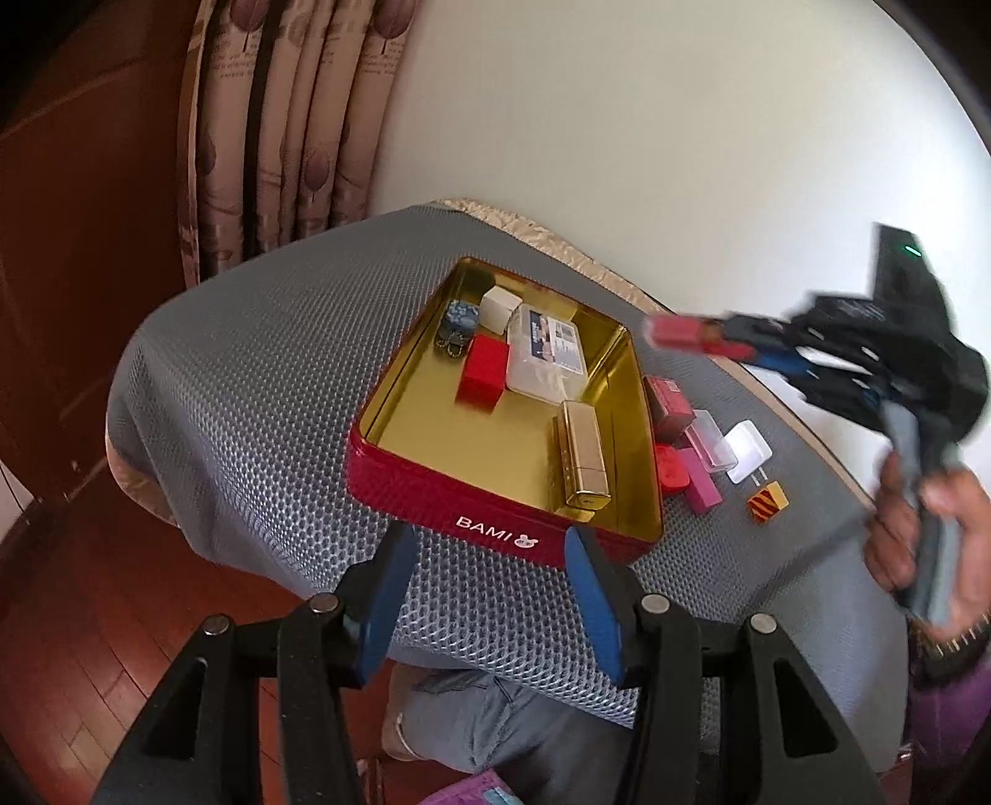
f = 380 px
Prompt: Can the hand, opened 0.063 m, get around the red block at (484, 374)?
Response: Yes.

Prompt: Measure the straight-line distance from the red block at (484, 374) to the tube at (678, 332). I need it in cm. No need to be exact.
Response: 14 cm or so.

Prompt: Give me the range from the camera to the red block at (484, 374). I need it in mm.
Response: 277 mm, roughly.

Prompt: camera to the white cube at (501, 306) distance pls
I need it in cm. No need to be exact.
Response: 32 cm.

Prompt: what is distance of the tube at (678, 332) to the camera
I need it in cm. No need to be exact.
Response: Close to 21 cm.

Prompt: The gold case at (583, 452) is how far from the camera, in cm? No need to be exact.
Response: About 26 cm.

